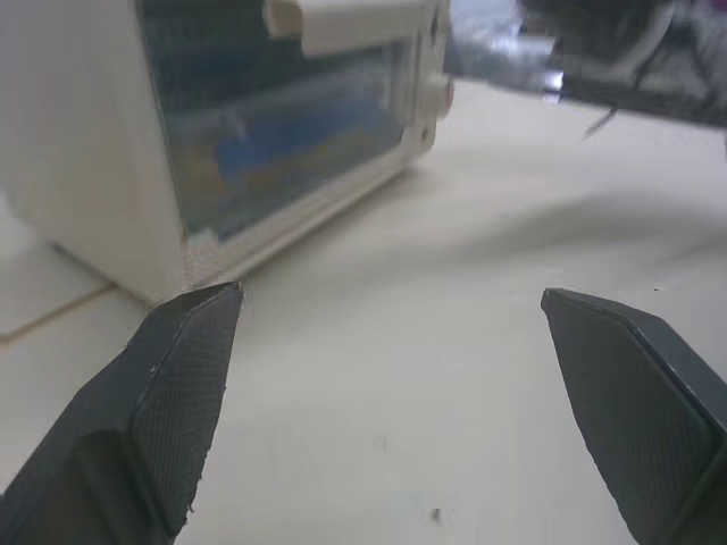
Question: Does pixel 31,308 sit beyond the 10 cm mark from the camera? (yes/no)
Answer: Yes.

Question: Tell me whether pixel 390,153 is closer to the camera than pixel 72,277. (yes/no)
Answer: No.

Question: Relative to pixel 659,380, how far back does pixel 156,198 sit? Give it in cm.
Answer: Approximately 14.0 cm.

